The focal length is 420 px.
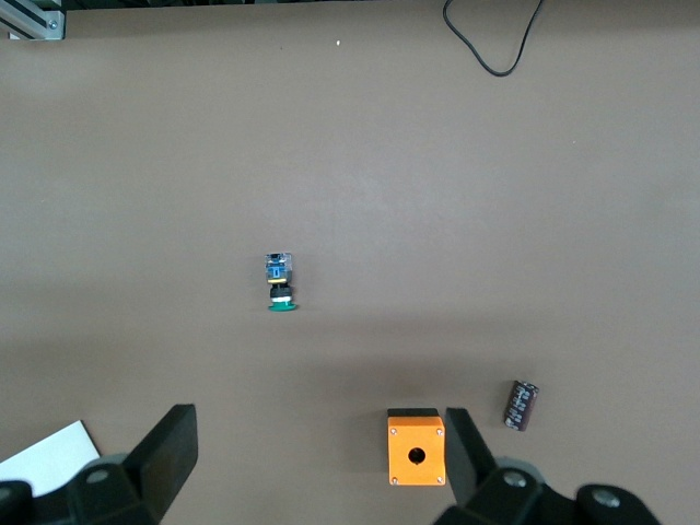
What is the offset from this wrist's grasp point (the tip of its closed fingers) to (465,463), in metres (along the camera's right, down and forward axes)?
(0.043, -0.003, -0.044)

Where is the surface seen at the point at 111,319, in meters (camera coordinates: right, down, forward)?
(-0.357, 0.082, 0.620)

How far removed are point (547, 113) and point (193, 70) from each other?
1.635ft

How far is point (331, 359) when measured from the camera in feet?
1.981

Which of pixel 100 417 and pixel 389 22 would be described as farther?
pixel 100 417

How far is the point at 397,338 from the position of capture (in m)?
0.597

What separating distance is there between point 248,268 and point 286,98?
0.803 feet

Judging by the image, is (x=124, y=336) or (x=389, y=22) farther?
(x=124, y=336)

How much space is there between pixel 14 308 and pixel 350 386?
51.5 centimetres

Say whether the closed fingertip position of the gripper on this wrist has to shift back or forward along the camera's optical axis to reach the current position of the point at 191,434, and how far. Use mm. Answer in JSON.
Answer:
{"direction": "back", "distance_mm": 18}

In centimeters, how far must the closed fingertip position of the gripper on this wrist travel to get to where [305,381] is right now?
46.0

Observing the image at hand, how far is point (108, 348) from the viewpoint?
62.2 centimetres

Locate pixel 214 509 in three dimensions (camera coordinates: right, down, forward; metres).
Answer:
(-0.205, 0.364, 0.623)

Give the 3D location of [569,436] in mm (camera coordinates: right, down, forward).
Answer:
(304, 243, 589)

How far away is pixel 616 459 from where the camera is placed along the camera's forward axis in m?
0.587

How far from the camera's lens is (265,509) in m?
0.619

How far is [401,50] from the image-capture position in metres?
0.581

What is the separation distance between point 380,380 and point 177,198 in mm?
389

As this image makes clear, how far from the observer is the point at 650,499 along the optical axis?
0.586m

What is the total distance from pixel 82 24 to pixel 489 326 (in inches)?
28.51

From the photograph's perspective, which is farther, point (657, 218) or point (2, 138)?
point (2, 138)

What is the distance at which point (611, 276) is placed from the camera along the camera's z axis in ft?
1.894

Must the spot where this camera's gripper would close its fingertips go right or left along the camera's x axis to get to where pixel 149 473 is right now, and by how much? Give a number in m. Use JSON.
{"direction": "left", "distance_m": 0.045}

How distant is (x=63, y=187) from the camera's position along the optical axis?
616 millimetres

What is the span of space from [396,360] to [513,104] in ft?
1.275
